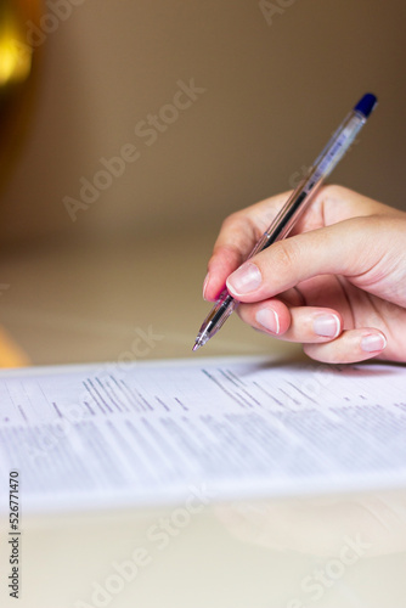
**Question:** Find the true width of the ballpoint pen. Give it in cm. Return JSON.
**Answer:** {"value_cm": 0.7}

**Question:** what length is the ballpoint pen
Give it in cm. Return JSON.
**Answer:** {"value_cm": 13.2}

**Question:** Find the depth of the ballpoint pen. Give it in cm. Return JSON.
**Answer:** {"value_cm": 48.9}

